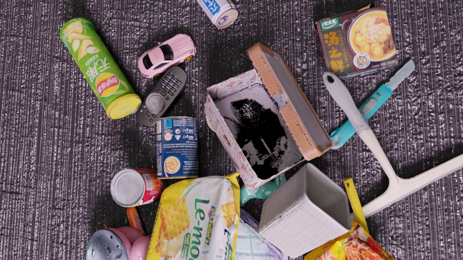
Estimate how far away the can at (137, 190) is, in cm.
60.7
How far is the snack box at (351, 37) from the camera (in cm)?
57.4
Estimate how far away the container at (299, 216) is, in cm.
51.8
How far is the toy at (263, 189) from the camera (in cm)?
58.8
